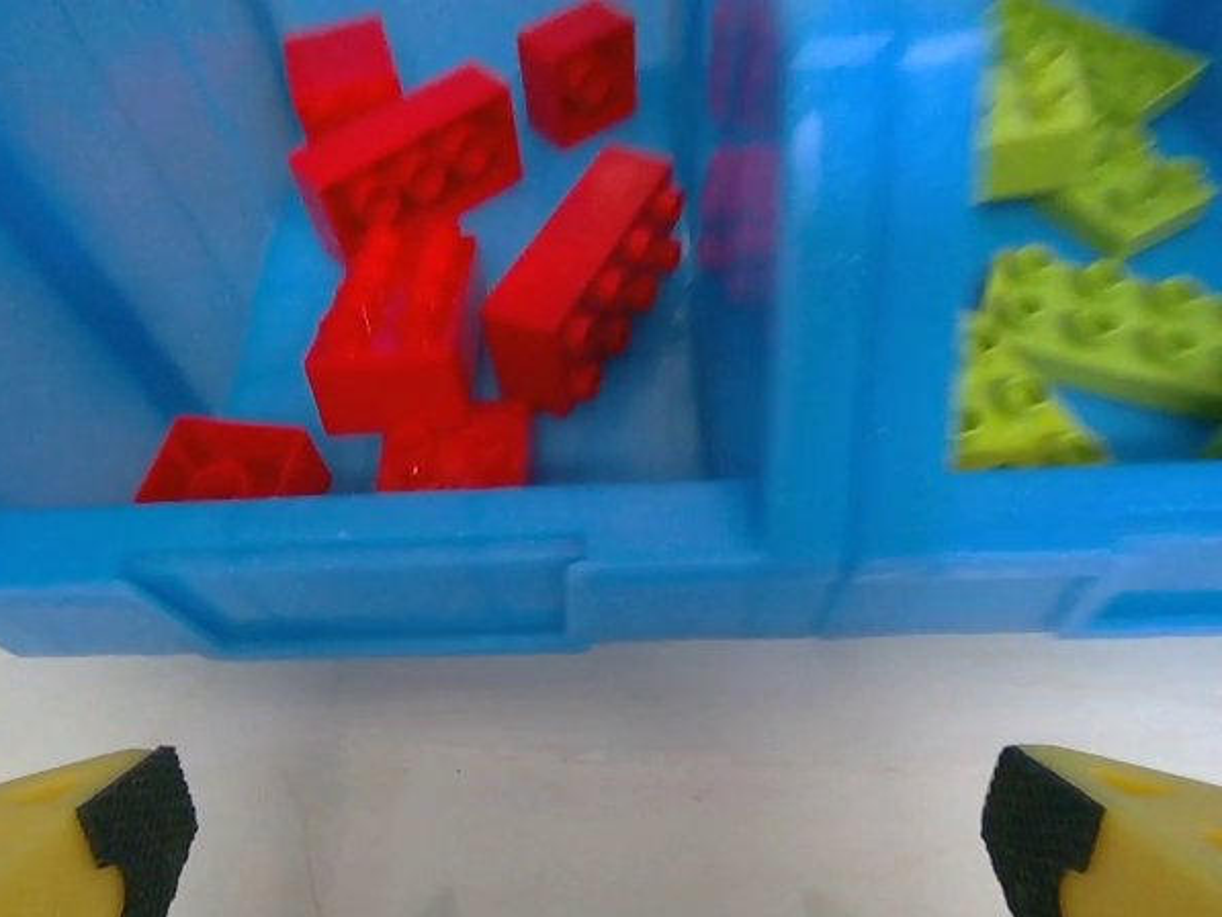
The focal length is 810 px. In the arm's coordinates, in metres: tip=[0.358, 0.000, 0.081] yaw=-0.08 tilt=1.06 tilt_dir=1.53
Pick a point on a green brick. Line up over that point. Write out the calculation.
Green brick: at (1106, 332)
Going straight down, the gripper lands at: (604, 884)
Gap right in the image: about 0.122 m
Gap up in the image: about 0.111 m
Image right, in the arm's axes = (cos(yaw), sin(yaw)) = (cos(-0.08), sin(-0.08)) = (0.997, -0.080)
Image up, in the arm's axes = (-sin(yaw), cos(yaw)) = (0.080, 0.997)
Move = gap right * image right + gap up * image up = 0.122 * (0.997, -0.080) + 0.111 * (0.080, 0.997) = (0.131, 0.101) m
Target = tip + move = (0.358, 0.000) + (0.131, 0.101) = (0.489, 0.101) m
Length of the move = sqrt(0.131^2 + 0.101^2) = 0.165 m
Lined up already (within 0.02 m)? 0.165 >= 0.02, so no
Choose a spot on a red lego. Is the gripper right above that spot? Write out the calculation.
Red lego: at (578, 56)
Going straight down, the gripper lands at: (604, 884)
Gap right in the image: about 0.000 m
Gap up in the image: about 0.217 m
Image right, in the arm's axes = (cos(yaw), sin(yaw)) = (cos(-0.08), sin(-0.08)) = (0.997, -0.080)
Image up, in the arm's axes = (-sin(yaw), cos(yaw)) = (0.080, 0.997)
Move = gap right * image right + gap up * image up = 0.000 * (0.997, -0.080) + 0.217 * (0.080, 0.997) = (0.017, 0.216) m
Target = tip + move = (0.358, 0.000) + (0.017, 0.216) = (0.375, 0.216) m
Length of the move = sqrt(0.017^2 + 0.216^2) = 0.217 m
Lined up (within 0.02 m)? 0.217 >= 0.02, so no
